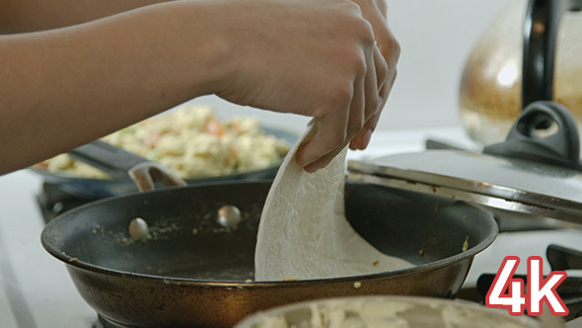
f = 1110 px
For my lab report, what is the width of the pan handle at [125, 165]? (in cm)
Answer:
~2.1 centimeters
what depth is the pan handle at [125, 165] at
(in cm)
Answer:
~80.9 centimeters
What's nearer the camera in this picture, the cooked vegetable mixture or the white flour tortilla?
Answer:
The white flour tortilla
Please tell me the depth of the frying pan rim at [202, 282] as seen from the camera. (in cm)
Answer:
~55.5 centimeters
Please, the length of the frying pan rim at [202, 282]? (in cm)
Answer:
~23.4 centimeters
